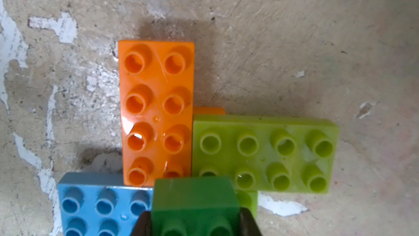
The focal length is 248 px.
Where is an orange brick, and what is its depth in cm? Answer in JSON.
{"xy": [155, 108], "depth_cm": 10.8}
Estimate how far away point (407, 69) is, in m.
0.120
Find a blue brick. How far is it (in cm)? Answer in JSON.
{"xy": [98, 215], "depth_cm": 12.1}
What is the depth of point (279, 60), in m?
0.120
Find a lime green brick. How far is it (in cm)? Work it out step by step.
Pixel: (262, 154)
Endpoints: (192, 151), (333, 159)
Size in the image = √((333 - 192)² + (159 - 151)²) = 141 px
Real size ≈ 6.3 cm
Distance = focal length · real size / size in the image = 248 · 6.3 / 141 = 11.1 cm
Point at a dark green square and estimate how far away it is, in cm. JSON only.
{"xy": [195, 230], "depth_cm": 8.8}
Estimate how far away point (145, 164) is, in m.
0.113
